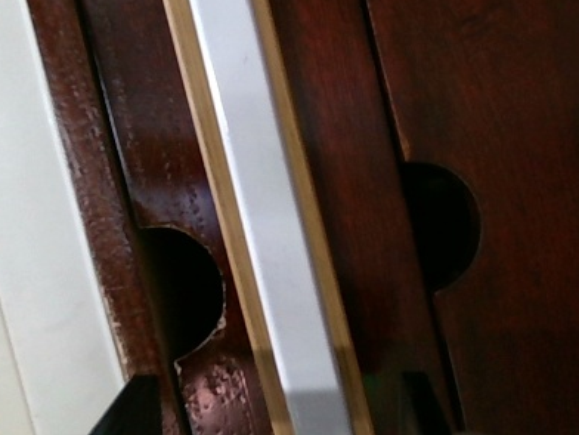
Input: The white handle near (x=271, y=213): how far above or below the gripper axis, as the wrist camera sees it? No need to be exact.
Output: 49 mm up
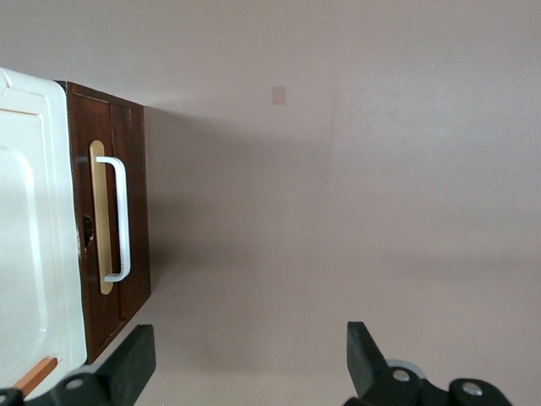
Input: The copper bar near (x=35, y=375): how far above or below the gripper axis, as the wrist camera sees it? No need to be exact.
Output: 136 mm down
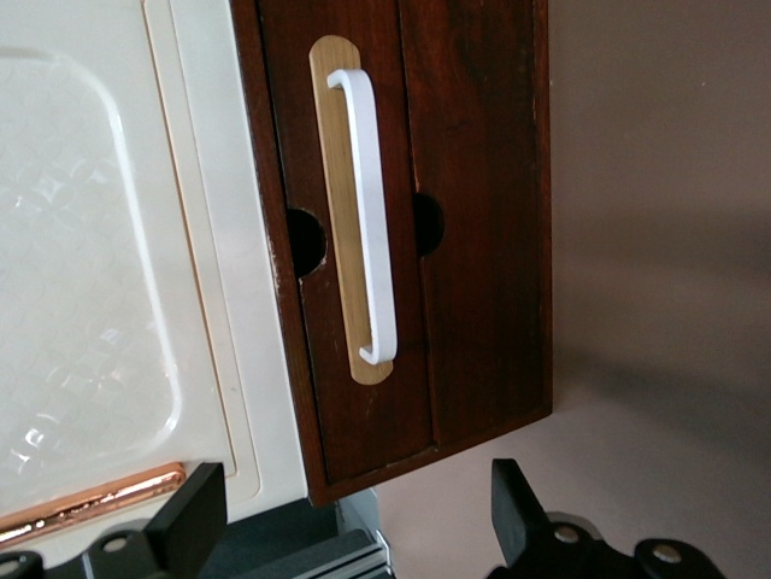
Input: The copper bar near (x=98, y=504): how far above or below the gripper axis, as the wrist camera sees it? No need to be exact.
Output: 73 mm down
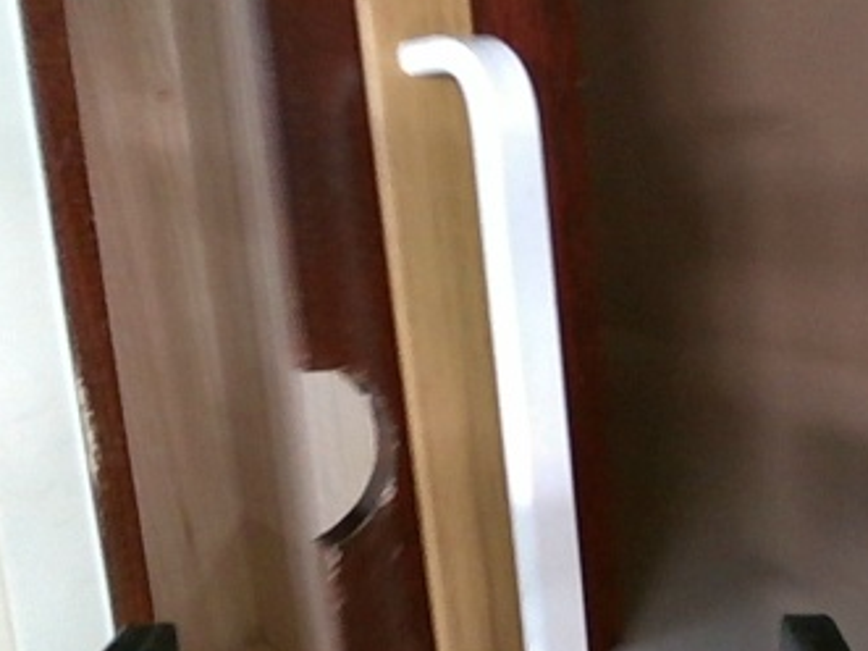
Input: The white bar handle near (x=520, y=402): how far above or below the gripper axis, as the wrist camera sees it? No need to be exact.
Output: 13 mm up
